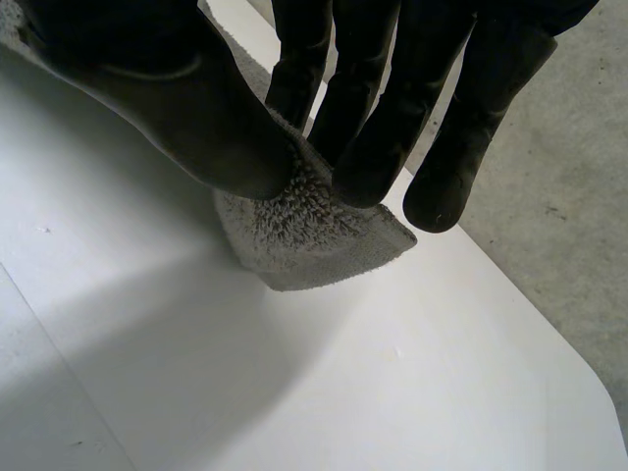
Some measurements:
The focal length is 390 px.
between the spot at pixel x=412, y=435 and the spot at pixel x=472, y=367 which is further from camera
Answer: The spot at pixel x=472, y=367, by depth.
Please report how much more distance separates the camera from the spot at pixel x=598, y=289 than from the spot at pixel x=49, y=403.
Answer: Approximately 38.6 centimetres.
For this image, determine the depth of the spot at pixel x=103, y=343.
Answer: The camera is 16.0 centimetres from the spot at pixel x=103, y=343.
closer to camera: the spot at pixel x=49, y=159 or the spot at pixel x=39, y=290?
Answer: The nearer one is the spot at pixel x=39, y=290.
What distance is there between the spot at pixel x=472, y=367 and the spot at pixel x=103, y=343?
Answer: roughly 29.5 centimetres
